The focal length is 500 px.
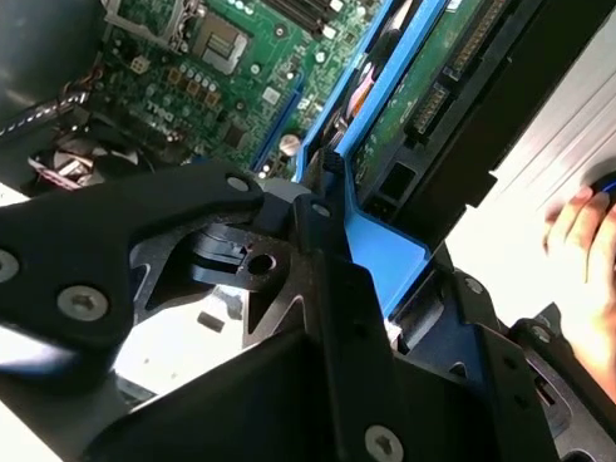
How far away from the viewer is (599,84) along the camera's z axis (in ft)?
1.355

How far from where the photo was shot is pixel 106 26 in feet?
1.421

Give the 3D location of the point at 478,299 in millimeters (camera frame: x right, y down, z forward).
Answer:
(44, 17, 124)

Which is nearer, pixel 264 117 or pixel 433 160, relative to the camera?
pixel 433 160

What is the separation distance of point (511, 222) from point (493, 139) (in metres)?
0.400

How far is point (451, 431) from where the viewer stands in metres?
0.081

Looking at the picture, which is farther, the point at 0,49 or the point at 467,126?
the point at 0,49

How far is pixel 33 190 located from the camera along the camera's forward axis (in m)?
0.359

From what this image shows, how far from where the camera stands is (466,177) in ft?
0.419

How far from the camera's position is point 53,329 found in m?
0.064

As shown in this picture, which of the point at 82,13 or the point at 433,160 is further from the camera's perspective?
the point at 82,13

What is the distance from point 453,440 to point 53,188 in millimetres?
350

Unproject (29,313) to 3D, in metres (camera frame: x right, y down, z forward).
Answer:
(-0.035, 0.010, 0.065)

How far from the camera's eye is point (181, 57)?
1.442 feet

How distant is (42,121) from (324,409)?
0.436 m

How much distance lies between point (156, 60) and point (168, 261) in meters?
0.386

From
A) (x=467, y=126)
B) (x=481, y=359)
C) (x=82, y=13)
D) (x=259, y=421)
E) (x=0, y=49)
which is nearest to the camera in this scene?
(x=259, y=421)

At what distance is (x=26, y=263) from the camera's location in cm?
7.1

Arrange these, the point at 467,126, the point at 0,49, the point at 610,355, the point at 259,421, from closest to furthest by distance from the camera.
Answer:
the point at 259,421
the point at 467,126
the point at 0,49
the point at 610,355

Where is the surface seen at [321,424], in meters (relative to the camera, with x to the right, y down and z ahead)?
(0.002, 0.027, 0.068)

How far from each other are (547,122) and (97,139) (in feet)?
1.270

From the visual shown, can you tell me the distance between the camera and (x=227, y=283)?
11.2 centimetres
